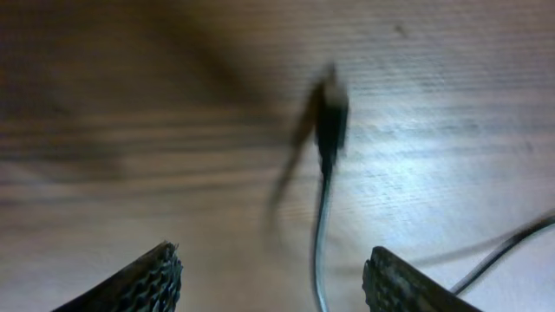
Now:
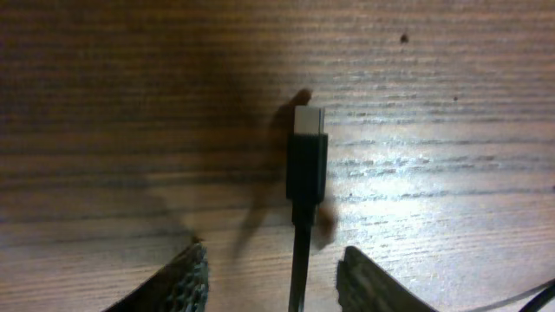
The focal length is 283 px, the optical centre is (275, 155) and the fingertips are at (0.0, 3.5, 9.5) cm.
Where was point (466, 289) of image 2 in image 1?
[455, 231]
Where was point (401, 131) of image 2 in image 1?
[396, 101]
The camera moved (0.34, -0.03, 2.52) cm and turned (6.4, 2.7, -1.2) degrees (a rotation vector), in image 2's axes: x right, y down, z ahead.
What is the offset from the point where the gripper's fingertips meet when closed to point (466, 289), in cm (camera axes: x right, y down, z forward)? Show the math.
Same point in image 1: (455, 231)
Lens distortion: small
With the camera's turn undone = (455, 231) rotated by (-6.4, -2.7, 1.2) degrees = (441, 267)
Parallax in x = 441 − 466 = -25 px
Pixels from centre = 441 − 275 = 166 px
Depth = (focal length × move right − pixels from centre × move ahead) ÷ parallax = (283 × 0.34 − 166 × 2.52) ÷ (-25) = (96.22 − 418.32) ÷ (-25) = -322.1 ÷ (-25) = 12.9 cm
Right of the camera = (x − centre x) × depth ÷ focal length = (466 − 275) × 12.9 ÷ 283 = 8.7 cm
Down from the camera = (y − centre y) × depth ÷ focal length = (289 − 155) × 12.9 ÷ 283 = 6.1 cm
From the fingertips = (right, down, depth) − fingertips = (8.7, 6.1, 12.9) − (0.0, 3.5, 9.5) = (8.7, 2.6, 3.4) cm
Between the fingers? no
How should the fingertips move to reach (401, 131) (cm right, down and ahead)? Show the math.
Same point in image 1: (396, 101)
Lens distortion: small
With the camera's turn undone = (396, 101) rotated by (-6.4, -2.7, 1.2) degrees = (380, 136)
Parallax in x = 380 − 401 = -21 px
Pixels from centre = 380 − 275 = 105 px
Depth = (focal length × move right − pixels from centre × move ahead) ÷ parallax = (283 × 0.34 − 105 × 2.52) ÷ (-21) = (96.22 − 264.6) ÷ (-21) = -168.38 ÷ (-21) = 8.0 cm
Right of the camera = (x − centre x) × depth ÷ focal length = (401 − 275) × 8.0 ÷ 283 = 3.6 cm
Down from the camera = (y − centre y) × depth ÷ focal length = (131 − 155) × 8.0 ÷ 283 = -0.7 cm
From the fingertips = (right, down, depth) − fingertips = (3.6, -0.7, 8.0) − (0.0, 3.5, 9.5) = (3.6, -4.2, -1.5) cm
Between the fingers? no
